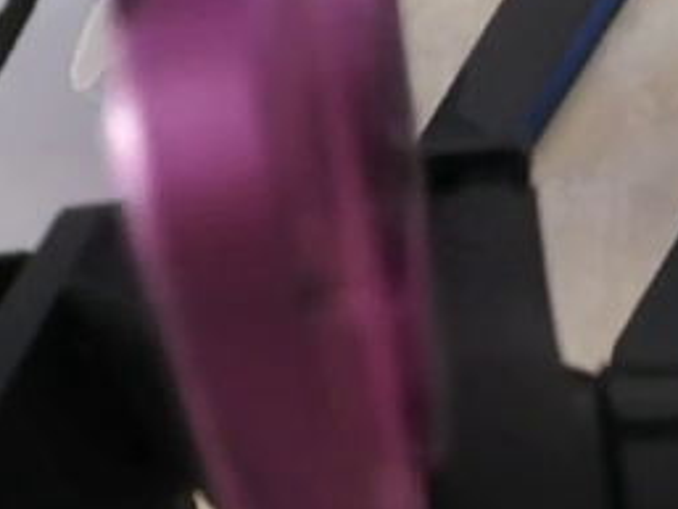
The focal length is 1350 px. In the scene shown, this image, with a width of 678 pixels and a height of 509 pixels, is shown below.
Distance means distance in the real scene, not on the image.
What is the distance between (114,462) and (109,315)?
24 mm

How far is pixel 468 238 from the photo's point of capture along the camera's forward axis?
131mm

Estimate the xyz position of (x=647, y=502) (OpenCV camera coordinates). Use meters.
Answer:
(0.025, 0.020, 0.108)

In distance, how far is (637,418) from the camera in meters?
0.112

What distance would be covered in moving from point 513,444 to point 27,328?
0.279 ft

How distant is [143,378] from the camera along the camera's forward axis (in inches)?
7.17

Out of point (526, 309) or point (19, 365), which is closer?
point (526, 309)

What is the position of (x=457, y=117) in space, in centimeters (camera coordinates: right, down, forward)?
(5.0, -5.8, 56.2)

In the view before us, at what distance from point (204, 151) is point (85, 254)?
0.132 meters

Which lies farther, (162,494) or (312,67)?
(162,494)

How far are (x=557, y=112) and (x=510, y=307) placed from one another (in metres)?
0.405

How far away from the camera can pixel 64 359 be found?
178 mm

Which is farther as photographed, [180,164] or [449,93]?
[449,93]

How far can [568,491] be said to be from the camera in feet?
0.351

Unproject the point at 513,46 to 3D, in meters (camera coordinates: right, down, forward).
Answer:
(0.071, -0.086, 0.546)

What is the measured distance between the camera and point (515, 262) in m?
0.128

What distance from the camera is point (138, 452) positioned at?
0.635 feet

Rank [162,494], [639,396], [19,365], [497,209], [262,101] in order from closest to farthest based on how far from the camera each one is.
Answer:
1. [262,101]
2. [639,396]
3. [497,209]
4. [19,365]
5. [162,494]

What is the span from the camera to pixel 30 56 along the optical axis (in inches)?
30.47

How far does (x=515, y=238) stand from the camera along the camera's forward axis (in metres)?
0.131

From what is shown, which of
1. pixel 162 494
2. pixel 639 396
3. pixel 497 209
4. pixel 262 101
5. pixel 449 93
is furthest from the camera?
pixel 449 93

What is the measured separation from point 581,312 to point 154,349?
0.300 metres

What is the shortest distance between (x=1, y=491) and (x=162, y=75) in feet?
0.396
